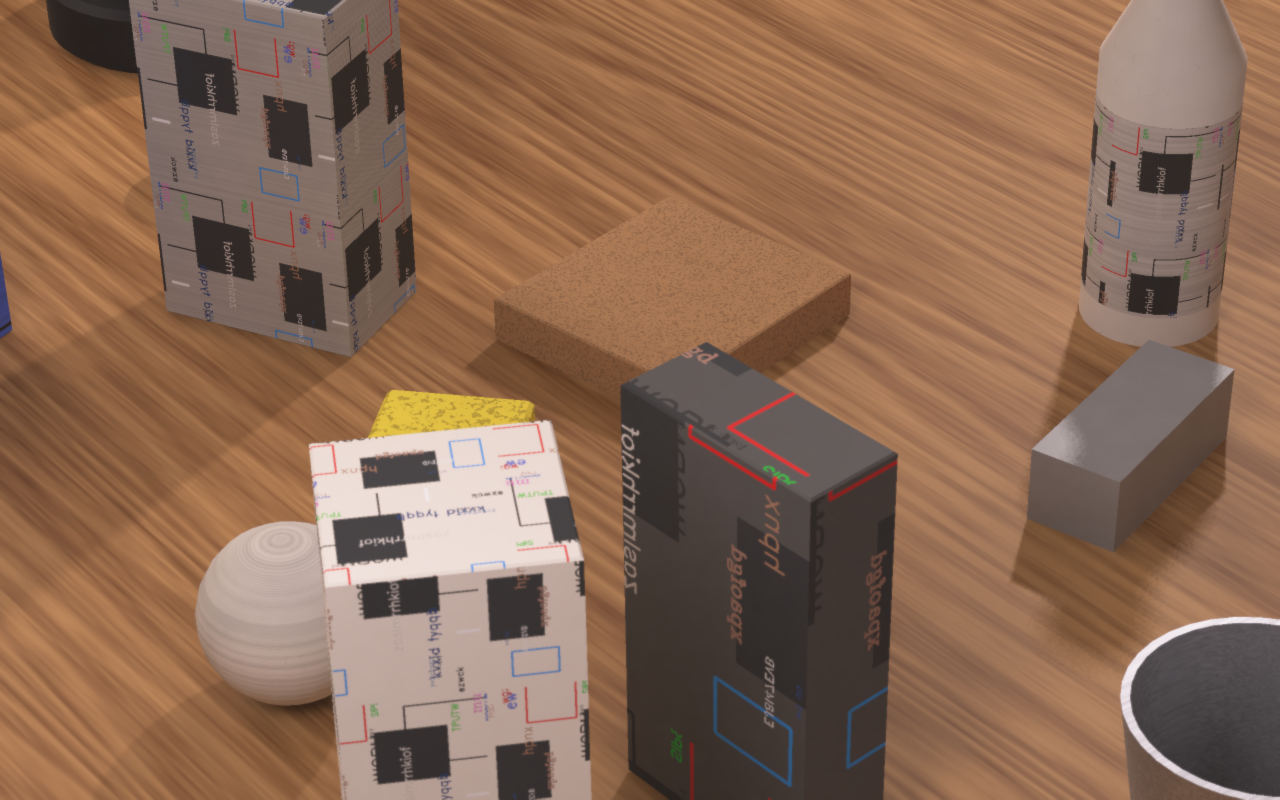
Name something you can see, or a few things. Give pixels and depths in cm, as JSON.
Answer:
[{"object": "ball", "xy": [267, 615], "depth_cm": 104.5}]

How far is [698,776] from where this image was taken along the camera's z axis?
3.345 ft

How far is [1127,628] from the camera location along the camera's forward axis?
44.01 inches

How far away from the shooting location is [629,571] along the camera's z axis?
3.288 ft

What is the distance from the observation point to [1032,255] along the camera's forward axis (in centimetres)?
134.2

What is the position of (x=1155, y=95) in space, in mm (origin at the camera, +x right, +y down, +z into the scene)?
(210, -124, 1212)

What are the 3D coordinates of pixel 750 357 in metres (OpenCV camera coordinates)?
(0.047, -0.018, 1.253)

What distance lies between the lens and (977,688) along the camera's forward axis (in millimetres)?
1090

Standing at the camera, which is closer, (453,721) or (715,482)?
(453,721)

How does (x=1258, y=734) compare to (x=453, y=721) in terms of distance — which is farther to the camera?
(x=1258, y=734)

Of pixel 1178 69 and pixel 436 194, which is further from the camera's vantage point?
pixel 436 194

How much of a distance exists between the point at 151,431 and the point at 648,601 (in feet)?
1.042

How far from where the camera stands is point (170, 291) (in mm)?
1305

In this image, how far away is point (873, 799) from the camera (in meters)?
1.004

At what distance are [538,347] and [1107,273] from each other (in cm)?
24.5

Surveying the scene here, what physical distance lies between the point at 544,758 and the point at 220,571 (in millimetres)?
241

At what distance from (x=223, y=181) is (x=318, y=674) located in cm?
28.4

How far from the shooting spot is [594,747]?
1065mm
